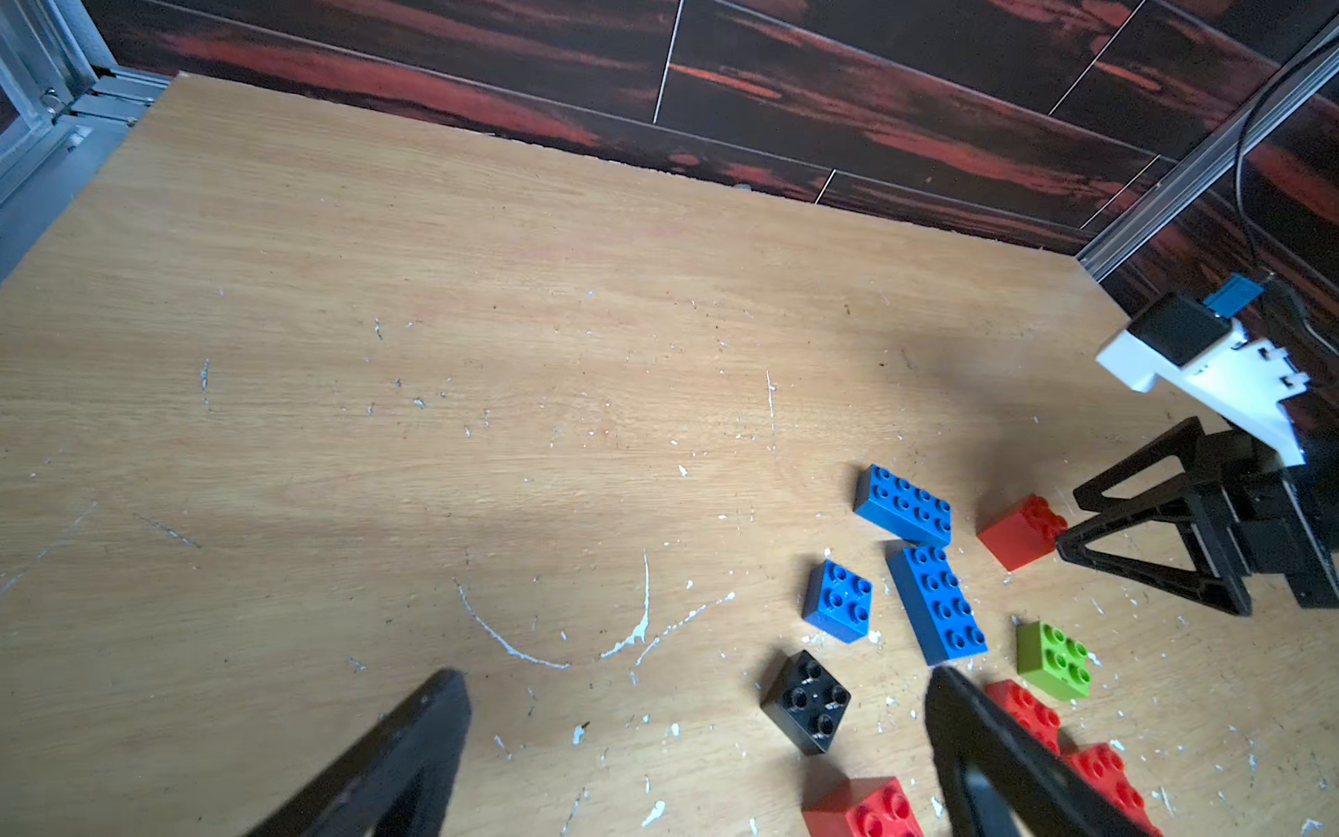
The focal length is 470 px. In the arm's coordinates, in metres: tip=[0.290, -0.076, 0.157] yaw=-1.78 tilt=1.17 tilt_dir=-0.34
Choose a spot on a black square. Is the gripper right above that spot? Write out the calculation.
Black square: pixel (806, 702)
Going straight down, the gripper lands at: (578, 761)
Offset right in the picture ≈ 0.103 m
Offset up in the picture ≈ 0.023 m
Picture right, in the arm's axes = (cos(yaw), sin(yaw)) = (cos(-1.78), sin(-1.78)) = (-0.208, -0.978)
Picture up, in the arm's axes = (-sin(yaw), cos(yaw)) = (0.978, -0.208)
Move = offset right * picture right + offset up * picture up = 0.103 * (-0.208, -0.978) + 0.023 * (0.978, -0.208) = (0.001, -0.106) m
Target = tip + move = (0.290, -0.076) + (0.001, -0.106) = (0.291, -0.182) m
Length of the move = sqrt(0.001^2 + (-0.106)^2) = 0.106 m
Lined up (within 0.02 m)? 0.106 >= 0.02, so no
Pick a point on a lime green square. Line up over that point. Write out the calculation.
Lime green square: pixel (1053, 655)
Going straight down, the gripper lands at: (578, 761)
Offset right in the picture ≈ 0.279 m
Offset up in the picture ≈ 0.054 m
Picture right, in the arm's axes = (cos(yaw), sin(yaw)) = (cos(-1.78), sin(-1.78)) = (-0.208, -0.978)
Picture up, in the arm's axes = (-sin(yaw), cos(yaw)) = (0.978, -0.208)
Move = offset right * picture right + offset up * picture up = 0.279 * (-0.208, -0.978) + 0.054 * (0.978, -0.208) = (-0.005, -0.284) m
Target = tip + move = (0.290, -0.076) + (-0.005, -0.284) = (0.285, -0.360) m
Length of the move = sqrt((-0.005)^2 + (-0.284)^2) = 0.284 m
Lined up before moving (within 0.02 m)? 0.284 >= 0.02, so no
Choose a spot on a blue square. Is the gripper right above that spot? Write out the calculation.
Blue square: pixel (839, 597)
Going straight down, the gripper lands at: (578, 761)
Offset right in the picture ≈ 0.133 m
Offset up in the picture ≈ 0.072 m
Picture right, in the arm's axes = (cos(yaw), sin(yaw)) = (cos(-1.78), sin(-1.78)) = (-0.208, -0.978)
Picture up, in the arm's axes = (-sin(yaw), cos(yaw)) = (0.978, -0.208)
Move = offset right * picture right + offset up * picture up = 0.133 * (-0.208, -0.978) + 0.072 * (0.978, -0.208) = (0.043, -0.145) m
Target = tip + move = (0.290, -0.076) + (0.043, -0.145) = (0.333, -0.221) m
Length of the move = sqrt(0.043^2 + (-0.145)^2) = 0.151 m
Lined up (within 0.02 m)? 0.151 >= 0.02, so no
